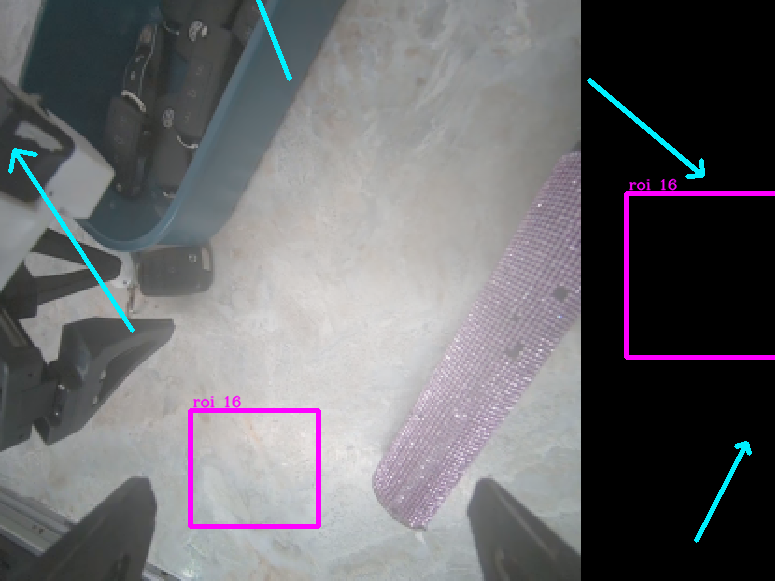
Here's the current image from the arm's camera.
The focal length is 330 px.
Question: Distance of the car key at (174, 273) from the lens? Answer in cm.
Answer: 25.1

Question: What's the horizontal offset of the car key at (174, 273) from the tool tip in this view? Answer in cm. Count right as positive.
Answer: -10.5

